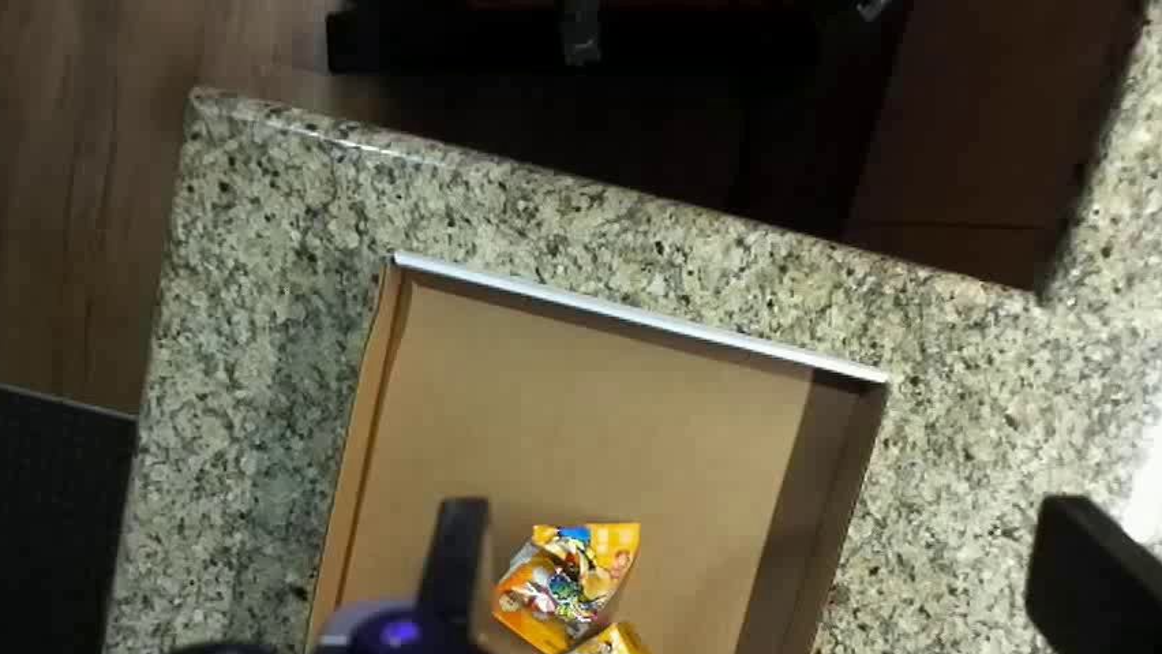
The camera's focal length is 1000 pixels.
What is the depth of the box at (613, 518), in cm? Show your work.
Physical span ~ 33.5 cm
Edge pixels: (344, 450), (833, 575)
Apparent span = sqrt((833 - 344)**2 + (575 - 450)**2) = 505 px
Distance from the camera = focal length * physical span / apparent span = 1000 * 33.5 / 505 = 66.3 cm
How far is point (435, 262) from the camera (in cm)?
62.6
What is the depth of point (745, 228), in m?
0.641
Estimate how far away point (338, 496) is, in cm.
65.9
